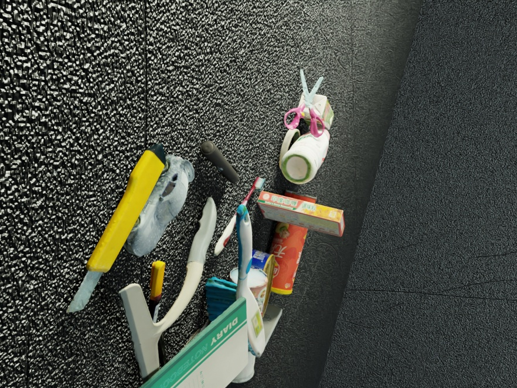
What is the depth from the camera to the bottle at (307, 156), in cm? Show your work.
Edge pixels: (297, 129), (297, 184)
Actual size across the line of sight ≈ 10.8 cm
Apparent size = 184 - 129 = 55 px
Focal length ≈ 540 px
Depth = focal length * actual size / apparent size = 540 * 10.8 / 55 = 106.0 cm
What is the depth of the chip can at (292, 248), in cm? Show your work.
Edge pixels: (300, 194), (275, 293)
Actual size across the line of sight ≈ 21.8 cm
Apparent size = sqrt((300 - 275)^2 + (293 - 194)^2) = 102 px
Depth = focal length * actual size / apparent size = 540 * 21.8 / 102 = 115.4 cm
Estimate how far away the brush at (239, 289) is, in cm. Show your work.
Edge pixels: (239, 205), (258, 356)
Actual size across the line of sight ≈ 23.4 cm
Apparent size = sqrt((258 - 239)^2 + (356 - 205)^2) = 152 px
Depth = focal length * actual size / apparent size = 540 * 23.4 / 152 = 83.1 cm
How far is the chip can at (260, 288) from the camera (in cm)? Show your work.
Edge pixels: (236, 268), (240, 383)
Actual size across the line of sight ≈ 21.0 cm
Apparent size = sqrt((240 - 236)^2 + (383 - 268)^2) = 115 px
Depth = focal length * actual size / apparent size = 540 * 21.0 / 115 = 98.6 cm
